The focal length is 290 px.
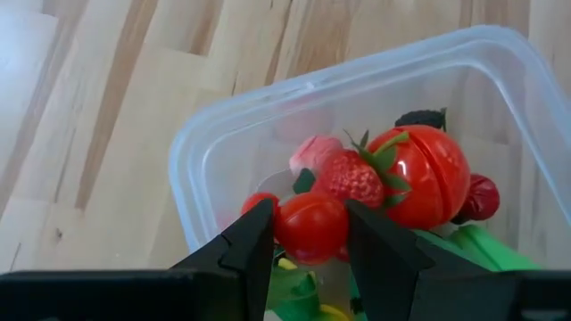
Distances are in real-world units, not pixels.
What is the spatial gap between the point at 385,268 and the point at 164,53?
0.619 feet

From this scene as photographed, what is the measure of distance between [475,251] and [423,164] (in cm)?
5.5

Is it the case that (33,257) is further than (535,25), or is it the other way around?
(535,25)

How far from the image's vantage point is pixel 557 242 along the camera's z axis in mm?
184

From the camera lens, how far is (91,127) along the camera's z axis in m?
0.178

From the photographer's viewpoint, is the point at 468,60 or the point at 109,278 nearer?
the point at 109,278

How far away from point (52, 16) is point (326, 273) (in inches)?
9.53

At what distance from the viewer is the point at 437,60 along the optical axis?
0.669ft

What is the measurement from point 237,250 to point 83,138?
163 millimetres

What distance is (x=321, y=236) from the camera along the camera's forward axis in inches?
3.64

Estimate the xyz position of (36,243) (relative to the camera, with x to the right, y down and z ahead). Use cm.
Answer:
(-14.4, 4.6, 16.4)

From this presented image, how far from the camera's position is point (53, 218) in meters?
0.167

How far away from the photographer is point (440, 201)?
0.424 feet

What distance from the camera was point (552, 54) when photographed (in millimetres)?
211

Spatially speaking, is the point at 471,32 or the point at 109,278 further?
the point at 471,32

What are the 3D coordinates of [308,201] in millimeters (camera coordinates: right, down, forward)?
(7, 13, 96)

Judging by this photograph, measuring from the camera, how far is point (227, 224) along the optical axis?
173 mm

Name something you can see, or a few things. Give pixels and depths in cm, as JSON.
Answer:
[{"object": "small red ball fruit", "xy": [303, 234], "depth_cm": 9.2}, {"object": "strawberry", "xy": [351, 176], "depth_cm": 12.5}, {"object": "big red tomato", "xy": [426, 174], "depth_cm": 12.8}]
